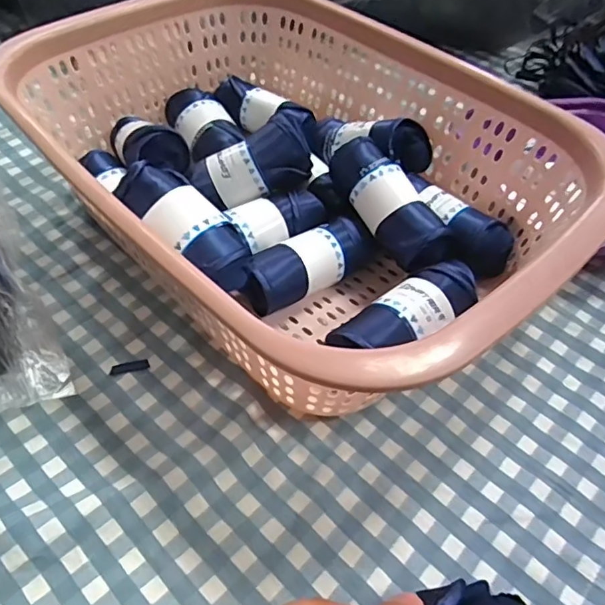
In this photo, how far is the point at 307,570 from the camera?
0.843ft

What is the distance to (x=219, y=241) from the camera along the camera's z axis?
1.019 feet

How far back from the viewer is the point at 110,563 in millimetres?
251

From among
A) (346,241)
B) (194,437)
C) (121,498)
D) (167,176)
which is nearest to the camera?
(121,498)

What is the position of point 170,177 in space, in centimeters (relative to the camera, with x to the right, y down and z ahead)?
(-8.2, -7.7, 32.8)

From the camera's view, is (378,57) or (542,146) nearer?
(542,146)

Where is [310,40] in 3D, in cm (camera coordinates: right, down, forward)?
(0.6, -22.3, 46.1)

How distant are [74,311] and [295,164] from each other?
183mm

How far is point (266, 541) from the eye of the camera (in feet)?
0.867

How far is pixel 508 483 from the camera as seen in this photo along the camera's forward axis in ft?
0.969

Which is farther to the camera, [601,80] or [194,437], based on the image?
[601,80]

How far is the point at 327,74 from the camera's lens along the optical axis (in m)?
0.459

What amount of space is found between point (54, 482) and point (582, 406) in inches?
12.34

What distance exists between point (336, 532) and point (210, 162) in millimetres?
262

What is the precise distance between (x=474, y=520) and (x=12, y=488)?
24.6 centimetres

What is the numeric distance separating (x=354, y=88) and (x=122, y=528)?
36.8 cm

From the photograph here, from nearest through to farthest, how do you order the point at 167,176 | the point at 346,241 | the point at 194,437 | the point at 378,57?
the point at 194,437, the point at 167,176, the point at 346,241, the point at 378,57

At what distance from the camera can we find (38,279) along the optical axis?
1.202ft

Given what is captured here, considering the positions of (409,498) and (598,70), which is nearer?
(409,498)

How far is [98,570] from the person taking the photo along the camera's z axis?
0.249 meters

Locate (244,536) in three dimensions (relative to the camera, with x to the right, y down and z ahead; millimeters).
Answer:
(-30, 120, 265)

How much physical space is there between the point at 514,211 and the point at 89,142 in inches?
13.15
